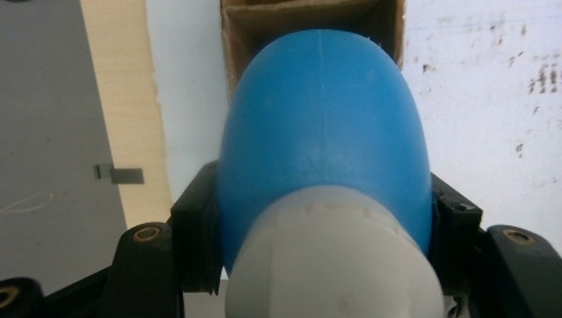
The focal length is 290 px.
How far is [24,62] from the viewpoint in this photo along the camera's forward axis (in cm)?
97.9

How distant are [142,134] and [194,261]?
1.097ft

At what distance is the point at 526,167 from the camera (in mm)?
330

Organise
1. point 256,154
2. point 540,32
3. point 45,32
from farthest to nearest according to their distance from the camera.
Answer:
1. point 45,32
2. point 540,32
3. point 256,154

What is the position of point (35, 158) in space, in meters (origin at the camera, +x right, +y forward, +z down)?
(-0.910, 1.055, -0.004)

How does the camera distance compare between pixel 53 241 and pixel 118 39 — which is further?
pixel 53 241

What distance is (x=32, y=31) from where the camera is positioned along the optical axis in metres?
0.953

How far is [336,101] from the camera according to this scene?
0.244ft

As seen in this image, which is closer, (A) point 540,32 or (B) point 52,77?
(A) point 540,32

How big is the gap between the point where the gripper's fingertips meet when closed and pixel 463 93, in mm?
289

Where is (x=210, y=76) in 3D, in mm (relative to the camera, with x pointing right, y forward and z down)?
(-83, 334, -97)

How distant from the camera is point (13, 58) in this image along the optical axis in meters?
0.978

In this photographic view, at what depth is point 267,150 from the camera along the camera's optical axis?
0.242 feet

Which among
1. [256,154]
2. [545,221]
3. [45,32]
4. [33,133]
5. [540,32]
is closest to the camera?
[256,154]

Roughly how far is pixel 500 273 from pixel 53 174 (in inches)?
52.95

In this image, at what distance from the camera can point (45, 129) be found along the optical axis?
102.7 centimetres

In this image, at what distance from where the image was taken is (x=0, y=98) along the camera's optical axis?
1011 millimetres

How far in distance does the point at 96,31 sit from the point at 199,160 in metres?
0.196

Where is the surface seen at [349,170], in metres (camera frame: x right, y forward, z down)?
(0.016, 0.069, 0.003)

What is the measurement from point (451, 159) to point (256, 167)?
32.9 centimetres

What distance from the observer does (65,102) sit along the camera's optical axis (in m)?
1.002

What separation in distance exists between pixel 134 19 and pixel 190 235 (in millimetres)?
347

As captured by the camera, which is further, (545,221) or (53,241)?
(53,241)

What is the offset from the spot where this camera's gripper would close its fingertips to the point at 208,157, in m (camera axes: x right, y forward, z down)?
(-0.099, 0.244, -0.010)

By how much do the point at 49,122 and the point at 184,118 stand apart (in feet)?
3.225

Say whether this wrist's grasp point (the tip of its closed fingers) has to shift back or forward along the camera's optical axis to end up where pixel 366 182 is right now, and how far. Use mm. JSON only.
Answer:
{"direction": "back", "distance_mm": 44}

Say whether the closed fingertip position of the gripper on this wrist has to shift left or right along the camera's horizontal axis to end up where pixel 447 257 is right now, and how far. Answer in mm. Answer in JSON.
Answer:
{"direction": "right", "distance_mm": 35}
